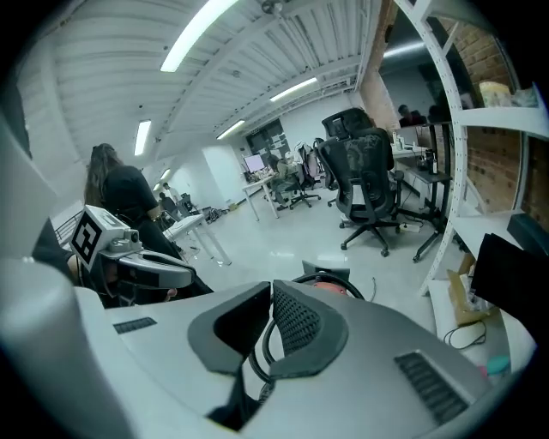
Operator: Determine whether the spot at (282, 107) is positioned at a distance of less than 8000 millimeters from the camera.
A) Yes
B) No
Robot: A) Yes
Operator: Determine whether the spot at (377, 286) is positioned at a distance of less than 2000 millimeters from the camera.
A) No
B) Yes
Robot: B) Yes
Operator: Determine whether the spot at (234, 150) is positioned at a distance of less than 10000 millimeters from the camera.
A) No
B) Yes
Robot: B) Yes
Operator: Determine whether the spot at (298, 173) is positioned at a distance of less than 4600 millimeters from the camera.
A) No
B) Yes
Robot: B) Yes
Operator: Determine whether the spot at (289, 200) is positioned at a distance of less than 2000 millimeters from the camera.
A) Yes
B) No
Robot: B) No
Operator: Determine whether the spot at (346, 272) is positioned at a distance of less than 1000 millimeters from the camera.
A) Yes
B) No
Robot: A) Yes
